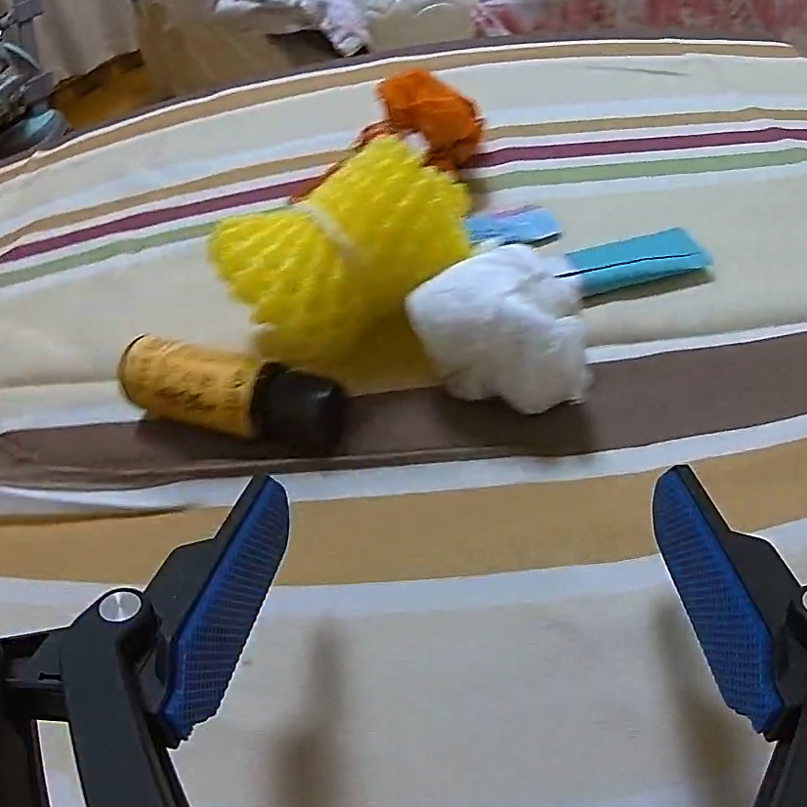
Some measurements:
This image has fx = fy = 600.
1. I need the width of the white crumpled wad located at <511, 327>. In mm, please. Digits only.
43
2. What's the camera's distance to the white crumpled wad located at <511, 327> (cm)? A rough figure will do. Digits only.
14
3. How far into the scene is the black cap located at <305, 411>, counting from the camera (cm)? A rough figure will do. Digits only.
15
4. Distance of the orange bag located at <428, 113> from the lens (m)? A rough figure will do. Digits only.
0.21
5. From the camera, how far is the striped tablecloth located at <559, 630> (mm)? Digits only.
124
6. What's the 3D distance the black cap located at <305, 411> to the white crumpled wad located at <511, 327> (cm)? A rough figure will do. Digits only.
6
